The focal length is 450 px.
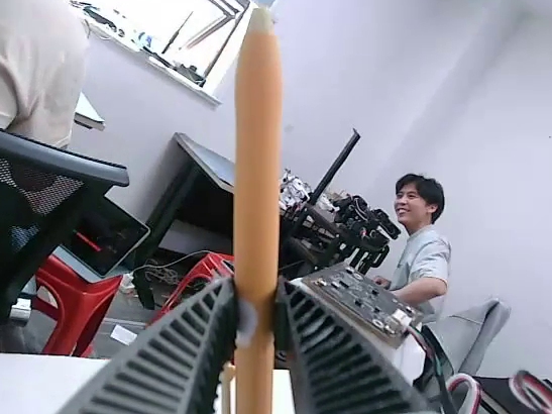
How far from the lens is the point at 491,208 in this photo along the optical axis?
2357 mm

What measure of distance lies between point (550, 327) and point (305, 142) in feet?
4.965

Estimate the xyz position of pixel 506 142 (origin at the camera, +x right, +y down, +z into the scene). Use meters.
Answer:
(1.214, -0.339, 2.412)

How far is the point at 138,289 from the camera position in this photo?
2.130 meters

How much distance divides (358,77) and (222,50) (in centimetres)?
84.8

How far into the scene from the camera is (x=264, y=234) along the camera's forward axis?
0.376 feet

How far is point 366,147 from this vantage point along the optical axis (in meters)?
2.849

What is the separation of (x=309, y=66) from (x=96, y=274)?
169.5 cm

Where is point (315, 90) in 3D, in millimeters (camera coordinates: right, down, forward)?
(221, -654, 2546)

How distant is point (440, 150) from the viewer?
2644mm

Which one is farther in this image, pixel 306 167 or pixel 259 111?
pixel 306 167

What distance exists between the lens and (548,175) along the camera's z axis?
2229 millimetres

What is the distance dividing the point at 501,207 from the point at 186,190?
1596 mm

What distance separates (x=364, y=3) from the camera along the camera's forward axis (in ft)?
8.126

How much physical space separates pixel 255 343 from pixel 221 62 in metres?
2.263

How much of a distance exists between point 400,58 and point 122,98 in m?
1.622

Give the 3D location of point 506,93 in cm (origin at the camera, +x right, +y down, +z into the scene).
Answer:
(126.0, -62.2, 249.8)

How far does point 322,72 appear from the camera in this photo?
2.522m

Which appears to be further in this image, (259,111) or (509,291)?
(509,291)

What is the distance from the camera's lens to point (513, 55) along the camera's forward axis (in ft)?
8.351

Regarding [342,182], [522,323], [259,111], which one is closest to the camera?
[259,111]

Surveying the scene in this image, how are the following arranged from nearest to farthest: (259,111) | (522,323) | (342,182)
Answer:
(259,111) → (522,323) → (342,182)
